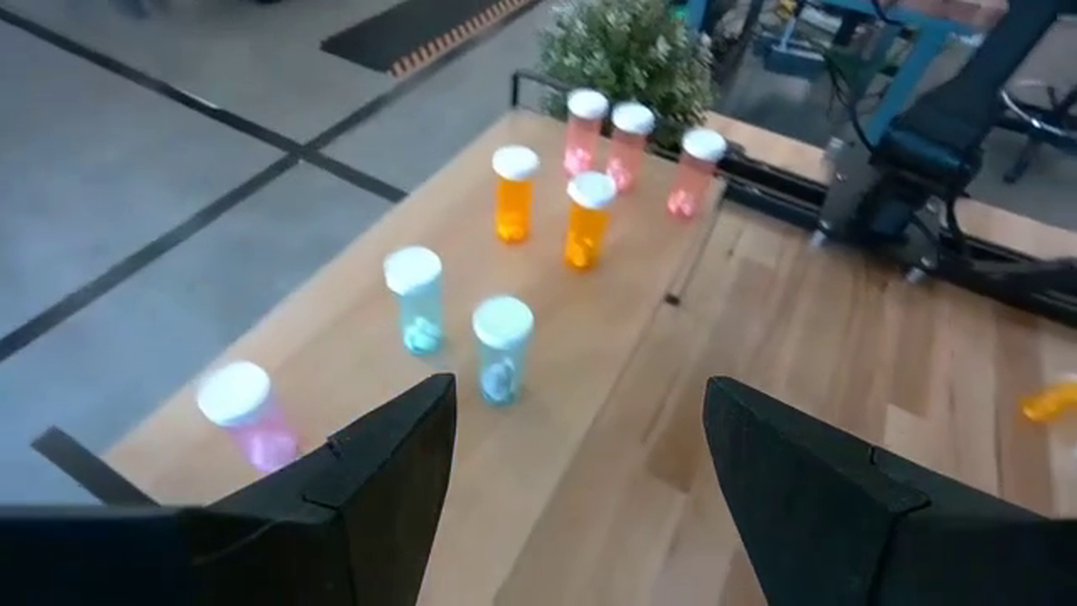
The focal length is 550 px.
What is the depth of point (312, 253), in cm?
170.1
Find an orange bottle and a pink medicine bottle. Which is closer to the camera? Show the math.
Orange bottle: pixel (514, 159), depth ≈ 33.3 cm
Pink medicine bottle: pixel (589, 106), depth ≈ 38.7 cm
Comparison: 33.3 < 38.7
Answer: orange bottle
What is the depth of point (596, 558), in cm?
38.4
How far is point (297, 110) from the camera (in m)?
2.19
